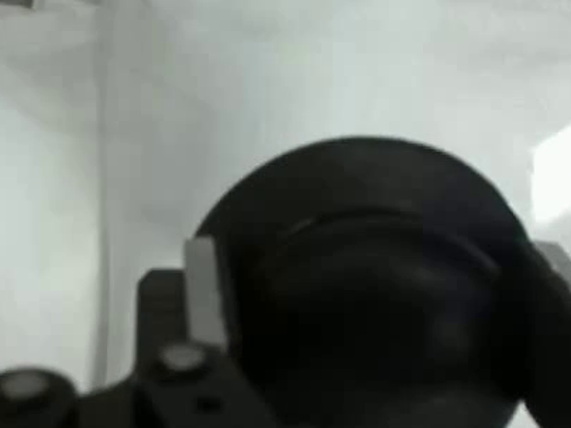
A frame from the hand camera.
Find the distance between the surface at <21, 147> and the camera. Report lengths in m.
0.255
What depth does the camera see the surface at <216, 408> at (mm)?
117
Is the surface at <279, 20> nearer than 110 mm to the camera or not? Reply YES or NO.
NO
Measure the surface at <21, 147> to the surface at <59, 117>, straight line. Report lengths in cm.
1.3
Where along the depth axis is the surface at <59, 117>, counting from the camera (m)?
0.253
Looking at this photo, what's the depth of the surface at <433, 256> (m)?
0.161
